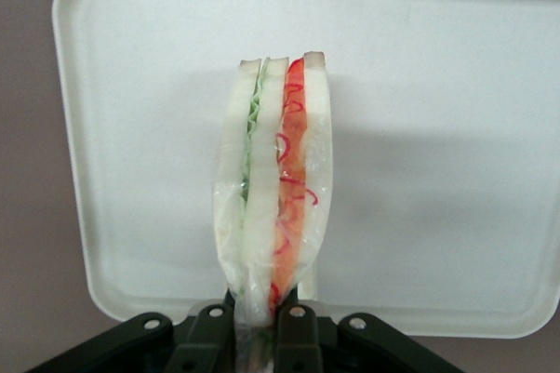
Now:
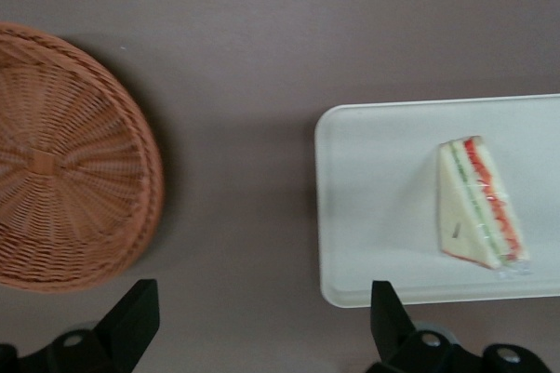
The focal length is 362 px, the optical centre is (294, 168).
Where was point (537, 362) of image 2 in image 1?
on the gripper
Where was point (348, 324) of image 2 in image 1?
hidden
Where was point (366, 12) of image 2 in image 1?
out of view
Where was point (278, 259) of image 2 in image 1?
[25, 235]
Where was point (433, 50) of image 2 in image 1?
out of view
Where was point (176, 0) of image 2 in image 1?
out of view
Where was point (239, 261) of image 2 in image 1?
out of view
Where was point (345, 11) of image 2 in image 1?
out of view
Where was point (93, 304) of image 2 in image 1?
out of view
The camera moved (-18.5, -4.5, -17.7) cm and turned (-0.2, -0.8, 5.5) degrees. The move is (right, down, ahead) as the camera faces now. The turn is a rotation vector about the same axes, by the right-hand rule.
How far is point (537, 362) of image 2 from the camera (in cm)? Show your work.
Match in image 1: it moves with the camera, so can't triangulate
Estimated depth: about 9.3 cm
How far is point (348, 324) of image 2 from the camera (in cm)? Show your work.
Match in image 1: hidden, so can't triangulate
Estimated depth: about 49.5 cm
